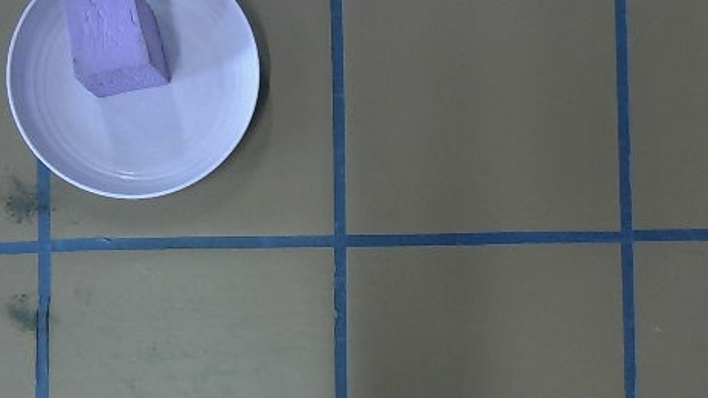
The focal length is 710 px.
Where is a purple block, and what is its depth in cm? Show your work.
Position in the image: (112, 28)
Edge pixels: (72, 49), (158, 32)
Apparent size = √((158 − 72)² + (49 − 32)²) = 88 px
Real size ≈ 6.6 cm
Distance = focal length × real size / apparent size = 710 × 6.6 / 88 = 53.2 cm
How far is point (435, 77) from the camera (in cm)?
59.4
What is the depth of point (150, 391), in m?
0.573
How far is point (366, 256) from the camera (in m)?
0.585
